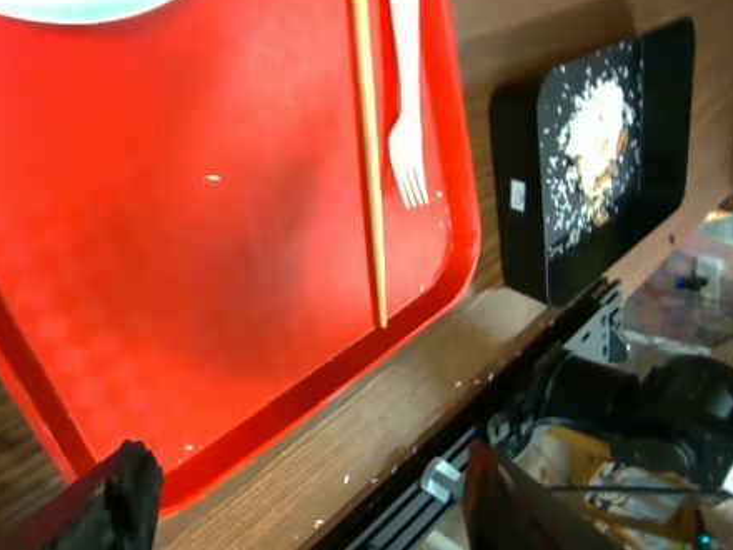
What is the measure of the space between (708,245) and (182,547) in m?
2.45

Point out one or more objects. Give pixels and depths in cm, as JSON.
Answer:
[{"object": "black rail", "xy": [407, 497], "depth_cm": 39.9}]

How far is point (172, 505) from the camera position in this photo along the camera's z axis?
10.38 inches

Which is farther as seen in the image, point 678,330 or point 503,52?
point 678,330

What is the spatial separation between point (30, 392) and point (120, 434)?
2.08 inches

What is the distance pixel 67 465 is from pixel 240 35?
0.702 ft

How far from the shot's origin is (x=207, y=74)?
0.817ft

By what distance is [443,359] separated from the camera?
0.42 m

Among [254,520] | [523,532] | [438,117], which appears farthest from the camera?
[438,117]

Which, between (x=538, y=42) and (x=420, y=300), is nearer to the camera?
(x=420, y=300)

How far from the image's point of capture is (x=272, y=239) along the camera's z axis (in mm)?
292

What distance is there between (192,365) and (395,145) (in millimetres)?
177

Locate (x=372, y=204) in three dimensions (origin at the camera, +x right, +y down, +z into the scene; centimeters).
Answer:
(0.3, -4.3, 33.4)

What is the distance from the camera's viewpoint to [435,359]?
418 mm

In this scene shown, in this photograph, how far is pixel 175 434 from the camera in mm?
273

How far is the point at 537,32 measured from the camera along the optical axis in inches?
16.82

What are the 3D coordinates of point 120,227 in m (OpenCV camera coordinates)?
(-0.111, -0.021, 0.234)

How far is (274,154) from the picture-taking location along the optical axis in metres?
0.28
